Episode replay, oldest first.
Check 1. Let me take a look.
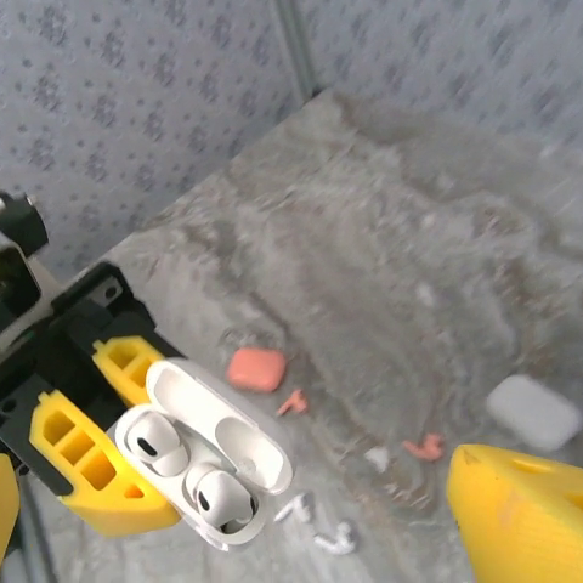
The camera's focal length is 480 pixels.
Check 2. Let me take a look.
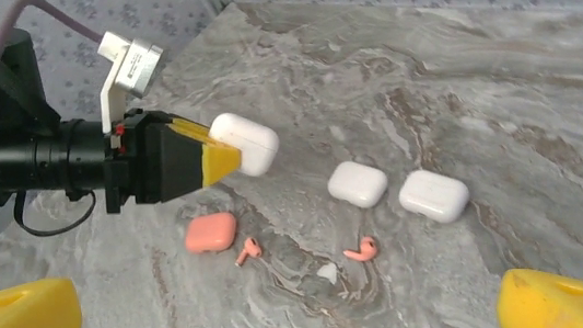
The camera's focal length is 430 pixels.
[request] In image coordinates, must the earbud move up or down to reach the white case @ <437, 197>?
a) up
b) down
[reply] a
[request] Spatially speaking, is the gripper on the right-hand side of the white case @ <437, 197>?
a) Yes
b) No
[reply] b
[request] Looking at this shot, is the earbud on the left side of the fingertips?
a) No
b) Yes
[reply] a
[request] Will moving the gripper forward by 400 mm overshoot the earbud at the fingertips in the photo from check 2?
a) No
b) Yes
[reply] b
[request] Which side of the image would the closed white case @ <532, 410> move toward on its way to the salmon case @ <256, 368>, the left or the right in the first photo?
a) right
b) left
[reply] b
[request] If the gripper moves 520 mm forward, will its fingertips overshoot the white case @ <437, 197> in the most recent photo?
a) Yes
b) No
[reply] a
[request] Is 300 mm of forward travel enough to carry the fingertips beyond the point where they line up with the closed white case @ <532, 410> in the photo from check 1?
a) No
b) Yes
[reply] b
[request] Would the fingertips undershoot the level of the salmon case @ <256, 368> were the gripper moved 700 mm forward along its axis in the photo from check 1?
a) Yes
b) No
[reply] b
